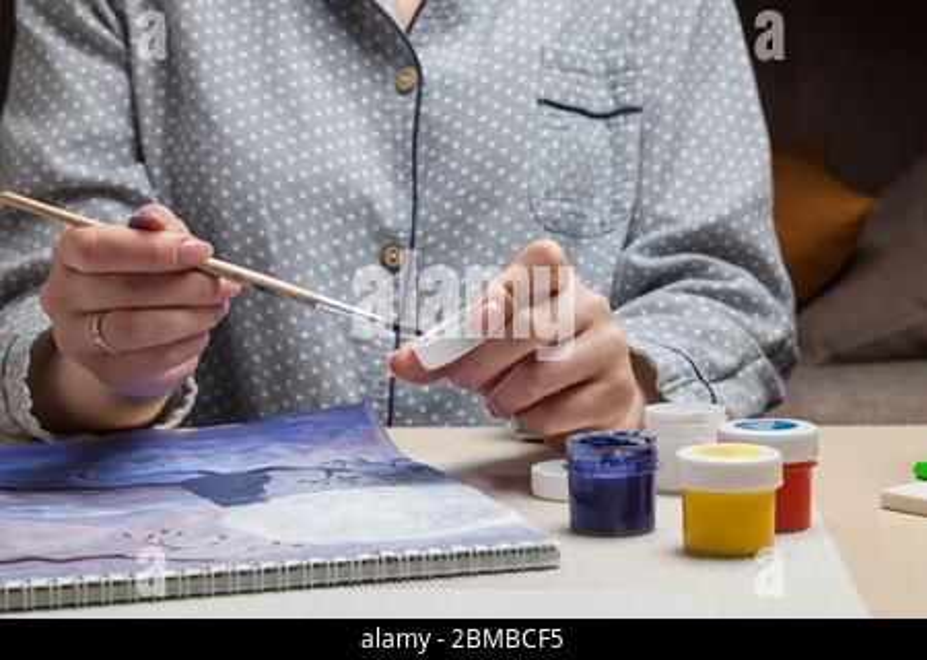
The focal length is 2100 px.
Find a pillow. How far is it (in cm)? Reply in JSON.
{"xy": [814, 221], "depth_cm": 213.8}
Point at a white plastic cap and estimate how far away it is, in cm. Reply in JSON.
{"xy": [730, 469], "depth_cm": 82.8}
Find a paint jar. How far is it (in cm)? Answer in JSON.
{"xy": [730, 500], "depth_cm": 82.7}
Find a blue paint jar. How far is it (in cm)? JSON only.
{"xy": [612, 483], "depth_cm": 86.4}
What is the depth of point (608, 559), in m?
0.829
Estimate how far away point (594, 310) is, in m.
1.011
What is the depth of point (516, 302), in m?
0.965
